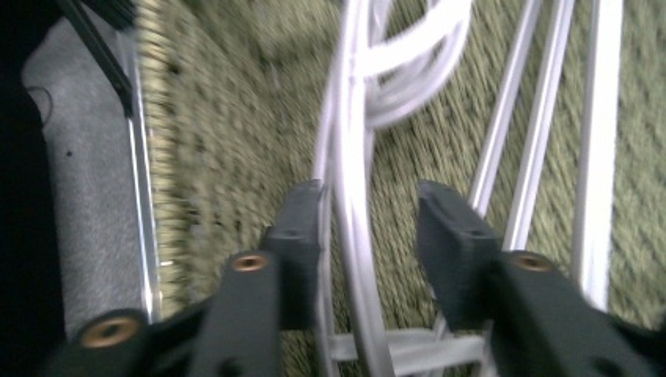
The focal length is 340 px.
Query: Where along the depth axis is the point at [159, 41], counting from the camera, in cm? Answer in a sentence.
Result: The distance from the camera to the point at [159, 41] is 10.3 centimeters.
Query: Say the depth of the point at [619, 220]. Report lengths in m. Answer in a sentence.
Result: The point at [619, 220] appears at a camera distance of 0.169 meters.
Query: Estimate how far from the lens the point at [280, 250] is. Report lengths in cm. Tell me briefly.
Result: The depth of the point at [280, 250] is 7.6 centimeters.
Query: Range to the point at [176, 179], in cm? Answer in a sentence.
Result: Relative to the camera, the point at [176, 179] sits at a depth of 10.2 centimeters.
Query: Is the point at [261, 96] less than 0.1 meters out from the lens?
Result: no
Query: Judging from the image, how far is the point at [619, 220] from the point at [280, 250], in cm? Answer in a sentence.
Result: In the real scene, the point at [619, 220] and the point at [280, 250] are separated by 18.1 centimeters, point to point.
